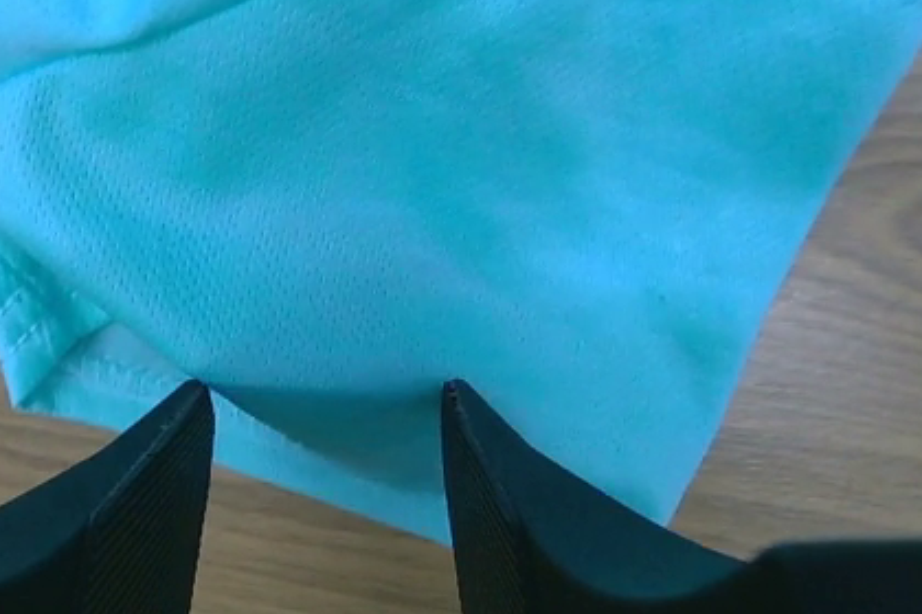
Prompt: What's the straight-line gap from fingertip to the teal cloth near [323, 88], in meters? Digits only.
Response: 0.053

